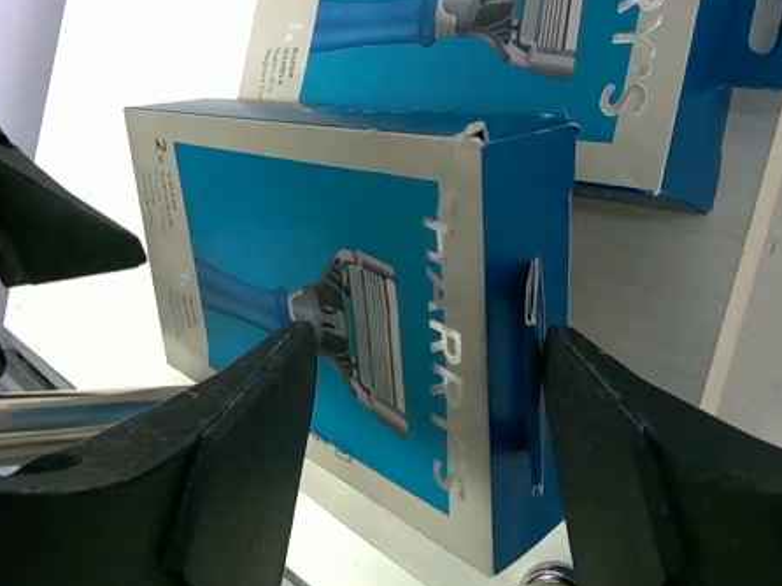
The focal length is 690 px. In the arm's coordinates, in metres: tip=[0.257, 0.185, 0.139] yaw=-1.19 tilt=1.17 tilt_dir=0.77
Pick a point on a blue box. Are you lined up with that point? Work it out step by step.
Blue box: pixel (407, 234)
Where the gripper would land, going straight down: (444, 329)
Offset right in the picture ~ -0.006 m
Offset up in the picture ~ 0.022 m
Picture right, in the arm's axes = (cos(yaw), sin(yaw)) = (cos(-1.19), sin(-1.19)) = (0.372, -0.928)
Picture up, in the arm's axes = (-sin(yaw), cos(yaw)) = (0.928, 0.372)
Move = offset right * picture right + offset up * picture up = -0.006 * (0.372, -0.928) + 0.022 * (0.928, 0.372) = (0.018, 0.014) m
Target = tip + move = (0.257, 0.185) + (0.018, 0.014) = (0.275, 0.199) m
Length of the move = sqrt(0.018**2 + 0.014**2) = 0.023 m
Lined up (within 0.02 m)? 0.023 >= 0.02, so no
